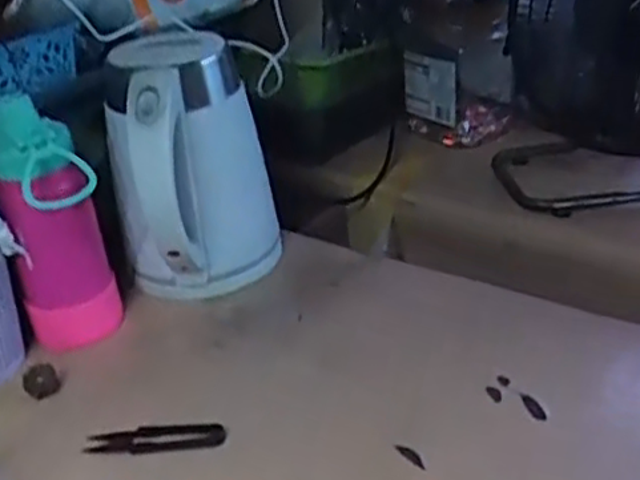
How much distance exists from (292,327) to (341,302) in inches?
1.99

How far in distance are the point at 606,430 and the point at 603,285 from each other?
0.815ft

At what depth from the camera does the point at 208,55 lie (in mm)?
717

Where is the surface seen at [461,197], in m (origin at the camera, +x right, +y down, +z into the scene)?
(0.161, -0.049, 0.930)

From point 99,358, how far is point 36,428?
0.077 metres

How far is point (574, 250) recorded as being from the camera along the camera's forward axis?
0.837m

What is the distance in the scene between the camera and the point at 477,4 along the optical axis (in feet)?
3.249

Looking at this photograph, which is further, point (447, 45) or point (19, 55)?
point (447, 45)

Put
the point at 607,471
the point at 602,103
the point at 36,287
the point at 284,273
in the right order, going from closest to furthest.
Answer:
1. the point at 607,471
2. the point at 36,287
3. the point at 284,273
4. the point at 602,103

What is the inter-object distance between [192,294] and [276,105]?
11.15 inches

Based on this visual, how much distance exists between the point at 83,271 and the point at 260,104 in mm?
315

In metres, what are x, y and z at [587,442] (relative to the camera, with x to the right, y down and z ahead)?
(0.195, 0.148, 0.590)

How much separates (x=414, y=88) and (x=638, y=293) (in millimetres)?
406

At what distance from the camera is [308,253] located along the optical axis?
811 millimetres

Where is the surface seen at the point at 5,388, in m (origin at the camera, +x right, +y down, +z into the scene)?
(-0.254, 0.120, 0.673)

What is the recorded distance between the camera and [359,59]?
3.409 feet

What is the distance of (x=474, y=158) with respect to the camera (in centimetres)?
100.1

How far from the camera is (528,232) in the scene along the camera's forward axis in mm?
870

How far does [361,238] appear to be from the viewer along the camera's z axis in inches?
39.10

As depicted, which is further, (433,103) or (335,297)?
(433,103)

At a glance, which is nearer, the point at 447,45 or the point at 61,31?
the point at 61,31

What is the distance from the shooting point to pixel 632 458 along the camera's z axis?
578 millimetres

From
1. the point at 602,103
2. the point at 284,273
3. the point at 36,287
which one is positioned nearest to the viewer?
the point at 36,287
